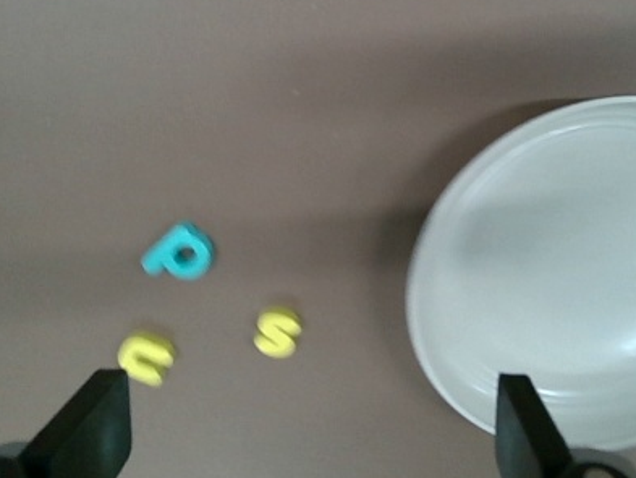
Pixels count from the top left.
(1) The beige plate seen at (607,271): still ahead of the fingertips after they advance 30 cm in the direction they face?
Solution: No
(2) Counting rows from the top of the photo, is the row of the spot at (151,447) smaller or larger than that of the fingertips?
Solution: Larger
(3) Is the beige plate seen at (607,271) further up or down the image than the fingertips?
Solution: Up
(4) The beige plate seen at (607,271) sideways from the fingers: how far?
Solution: 5.6 in right
